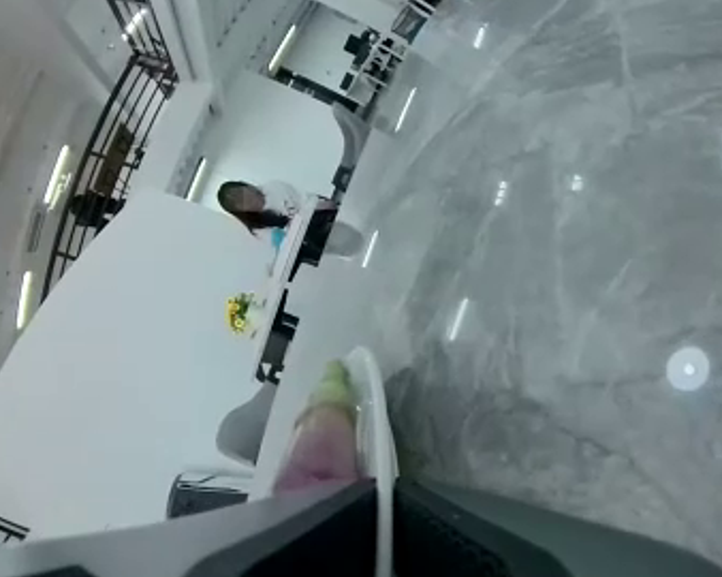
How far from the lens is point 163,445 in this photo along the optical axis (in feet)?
8.765

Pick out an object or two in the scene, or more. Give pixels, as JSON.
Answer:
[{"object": "eggplant", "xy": [317, 437]}]

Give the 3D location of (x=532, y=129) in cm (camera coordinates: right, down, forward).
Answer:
(7.6, -7.4, 12.9)

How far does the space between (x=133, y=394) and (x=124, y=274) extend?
1082mm

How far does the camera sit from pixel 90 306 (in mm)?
2433

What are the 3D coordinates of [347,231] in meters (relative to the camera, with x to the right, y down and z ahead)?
(-0.018, -0.072, 0.411)

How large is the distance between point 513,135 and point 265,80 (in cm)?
614.1

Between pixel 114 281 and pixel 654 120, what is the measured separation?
3277 millimetres

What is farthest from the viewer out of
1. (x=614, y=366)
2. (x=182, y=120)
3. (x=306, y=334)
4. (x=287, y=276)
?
(x=182, y=120)

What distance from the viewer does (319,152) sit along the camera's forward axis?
523.3 cm

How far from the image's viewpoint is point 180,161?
3.950 meters

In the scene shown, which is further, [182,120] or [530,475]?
[182,120]

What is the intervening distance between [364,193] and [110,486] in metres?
3.957

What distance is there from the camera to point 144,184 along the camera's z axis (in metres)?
3.768

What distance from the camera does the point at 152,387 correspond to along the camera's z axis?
2.622 metres

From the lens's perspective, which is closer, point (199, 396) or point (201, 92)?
point (199, 396)

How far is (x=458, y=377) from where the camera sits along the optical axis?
0.396 ft

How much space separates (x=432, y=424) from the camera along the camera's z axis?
12.3cm
